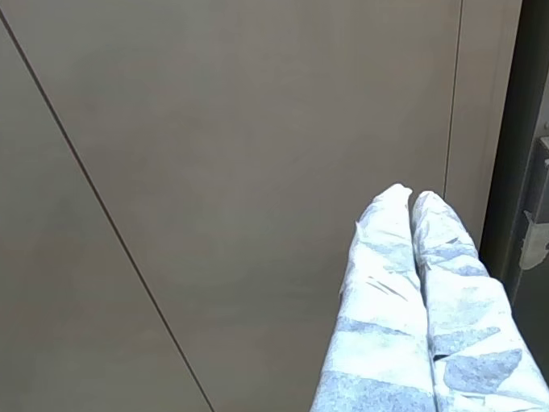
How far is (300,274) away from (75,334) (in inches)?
15.91

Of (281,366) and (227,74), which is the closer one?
(227,74)

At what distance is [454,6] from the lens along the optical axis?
56.9cm

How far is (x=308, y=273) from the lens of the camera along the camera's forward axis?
86.4cm

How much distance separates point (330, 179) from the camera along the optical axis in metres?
0.73

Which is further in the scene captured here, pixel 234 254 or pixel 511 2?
pixel 234 254

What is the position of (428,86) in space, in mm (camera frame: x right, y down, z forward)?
(188, -146, 634)

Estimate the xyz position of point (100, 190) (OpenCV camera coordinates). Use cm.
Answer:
(-22.2, -1.8, 73.5)

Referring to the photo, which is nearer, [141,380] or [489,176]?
[489,176]

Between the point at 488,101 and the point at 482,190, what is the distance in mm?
152

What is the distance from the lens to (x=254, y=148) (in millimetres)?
693

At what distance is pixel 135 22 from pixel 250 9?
0.385 feet

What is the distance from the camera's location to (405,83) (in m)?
0.63

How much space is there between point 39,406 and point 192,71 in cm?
84.4

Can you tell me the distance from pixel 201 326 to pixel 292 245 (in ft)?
0.85

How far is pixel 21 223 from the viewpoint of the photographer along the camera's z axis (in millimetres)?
773

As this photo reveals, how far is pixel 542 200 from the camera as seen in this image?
2.100 feet

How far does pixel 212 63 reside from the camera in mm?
612

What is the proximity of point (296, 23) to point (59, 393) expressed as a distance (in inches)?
34.75

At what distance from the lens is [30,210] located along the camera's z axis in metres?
0.76

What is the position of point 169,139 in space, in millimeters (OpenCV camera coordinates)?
(-124, -80, 681)
